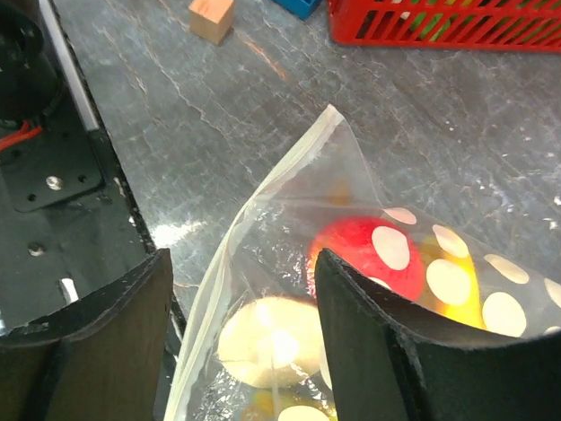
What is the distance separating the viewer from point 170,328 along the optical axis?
0.938ft

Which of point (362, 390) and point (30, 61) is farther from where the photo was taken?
point (30, 61)

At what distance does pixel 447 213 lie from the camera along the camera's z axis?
13.94 inches

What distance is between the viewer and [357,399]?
0.311 ft

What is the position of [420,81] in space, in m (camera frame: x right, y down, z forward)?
(0.133, -0.124, 0.384)

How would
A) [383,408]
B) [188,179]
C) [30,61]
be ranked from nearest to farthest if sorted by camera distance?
[383,408]
[30,61]
[188,179]

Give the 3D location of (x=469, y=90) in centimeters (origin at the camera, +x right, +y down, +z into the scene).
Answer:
(18.2, -11.7, 39.1)

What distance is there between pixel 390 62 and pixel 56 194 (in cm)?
32.2

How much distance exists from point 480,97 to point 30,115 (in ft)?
1.320

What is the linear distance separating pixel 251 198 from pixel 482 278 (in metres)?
0.168

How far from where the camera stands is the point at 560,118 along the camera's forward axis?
1.319ft

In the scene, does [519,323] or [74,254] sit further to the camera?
[74,254]

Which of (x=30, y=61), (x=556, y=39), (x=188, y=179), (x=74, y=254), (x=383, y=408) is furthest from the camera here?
(x=556, y=39)

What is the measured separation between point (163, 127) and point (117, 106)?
44mm

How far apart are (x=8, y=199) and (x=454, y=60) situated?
42.2 cm

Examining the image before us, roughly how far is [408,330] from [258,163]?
0.269 m

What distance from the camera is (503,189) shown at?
1.215 ft

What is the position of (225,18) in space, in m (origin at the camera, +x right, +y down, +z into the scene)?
(-0.049, -0.170, 0.339)

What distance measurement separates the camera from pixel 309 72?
1.195ft

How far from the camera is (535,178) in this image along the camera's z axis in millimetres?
380

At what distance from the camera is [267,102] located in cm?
34.8

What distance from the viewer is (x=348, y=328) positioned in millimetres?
103

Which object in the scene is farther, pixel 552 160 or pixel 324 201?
pixel 552 160
